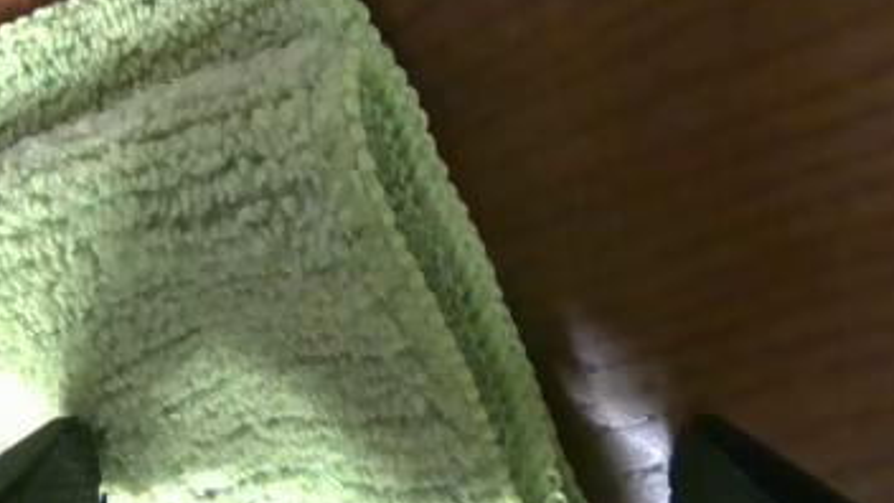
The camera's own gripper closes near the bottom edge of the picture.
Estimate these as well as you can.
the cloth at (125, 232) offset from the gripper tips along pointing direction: 1.6 centimeters
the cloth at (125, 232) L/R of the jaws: left
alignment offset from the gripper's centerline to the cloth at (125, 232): left by 3.0 centimeters, up by 2.3 centimeters
